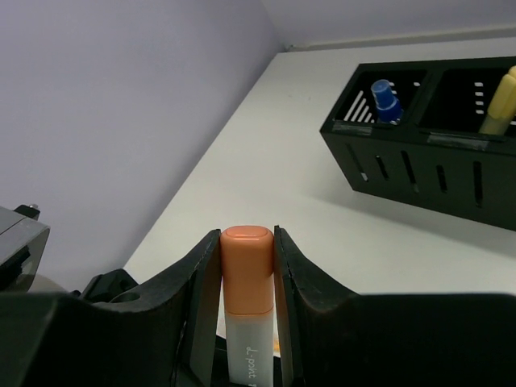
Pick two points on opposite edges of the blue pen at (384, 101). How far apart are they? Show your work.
Real size ≈ 2.1 cm
Endpoints: (376, 104), (397, 99)
Size in pixels = √((397 − 376)² + (104 − 99)²) = 22 px
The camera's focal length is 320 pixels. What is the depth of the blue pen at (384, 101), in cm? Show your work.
Distance = focal length × real size ÷ size in pixels = 320 × 2.1 ÷ 22 = 30.5 cm
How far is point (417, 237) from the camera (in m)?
0.365
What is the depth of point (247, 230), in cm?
14.6
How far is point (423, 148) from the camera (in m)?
0.284
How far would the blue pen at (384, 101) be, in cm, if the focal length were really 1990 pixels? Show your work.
Distance = focal length × real size ÷ size in pixels = 1990 × 2.1 ÷ 22 = 190.0 cm
